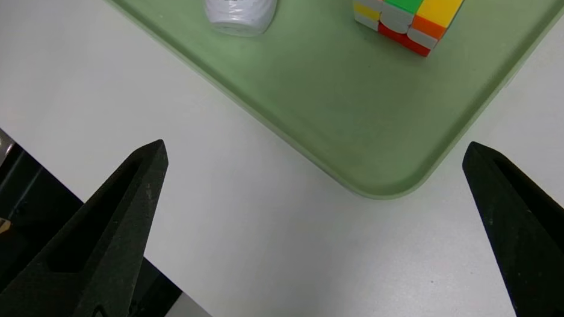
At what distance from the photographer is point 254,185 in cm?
28.5

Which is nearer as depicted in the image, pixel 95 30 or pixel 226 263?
pixel 226 263

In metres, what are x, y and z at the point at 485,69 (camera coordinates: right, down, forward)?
(0.131, -0.057, 0.253)

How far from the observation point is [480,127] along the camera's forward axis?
10.03 inches

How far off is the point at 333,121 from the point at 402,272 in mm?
114

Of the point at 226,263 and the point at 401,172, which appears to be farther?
the point at 226,263

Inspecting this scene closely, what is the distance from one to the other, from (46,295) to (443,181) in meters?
0.243

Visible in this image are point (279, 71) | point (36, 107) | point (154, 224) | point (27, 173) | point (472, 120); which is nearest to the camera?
point (472, 120)

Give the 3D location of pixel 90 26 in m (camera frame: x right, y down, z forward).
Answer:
(-0.152, -0.105, 0.312)

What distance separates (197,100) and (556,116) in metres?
0.242

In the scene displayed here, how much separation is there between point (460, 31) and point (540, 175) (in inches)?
4.16

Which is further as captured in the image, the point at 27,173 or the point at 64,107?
the point at 27,173

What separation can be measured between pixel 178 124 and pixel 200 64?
0.048 m

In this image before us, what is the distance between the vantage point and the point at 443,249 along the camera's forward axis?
25.9 cm

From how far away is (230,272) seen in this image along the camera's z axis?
289 millimetres

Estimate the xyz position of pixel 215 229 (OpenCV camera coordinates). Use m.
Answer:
(-0.050, 0.053, 0.291)

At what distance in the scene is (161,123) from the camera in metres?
0.300

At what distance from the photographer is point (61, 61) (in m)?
0.318

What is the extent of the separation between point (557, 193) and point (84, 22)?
363 mm

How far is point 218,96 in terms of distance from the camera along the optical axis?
11.44 inches

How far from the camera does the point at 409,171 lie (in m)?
0.262

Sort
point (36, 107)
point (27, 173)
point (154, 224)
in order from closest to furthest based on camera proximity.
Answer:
point (154, 224), point (36, 107), point (27, 173)

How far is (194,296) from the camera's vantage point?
0.294 metres
